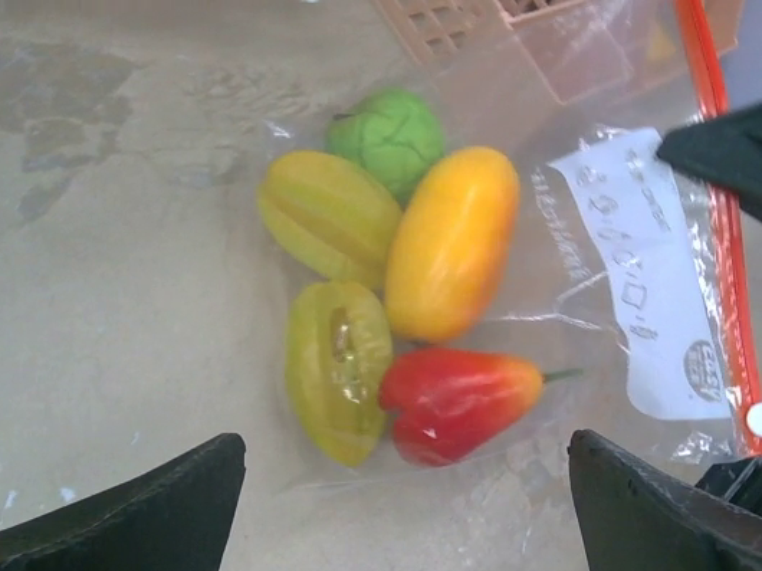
Between the white printed label and the red zip strip, the one closer to the gripper's fingertips is the white printed label.
For horizontal centring in the image, the white slider has to move to the left.
Toward the white printed label, the white slider must move in the image in this vertical direction: up.
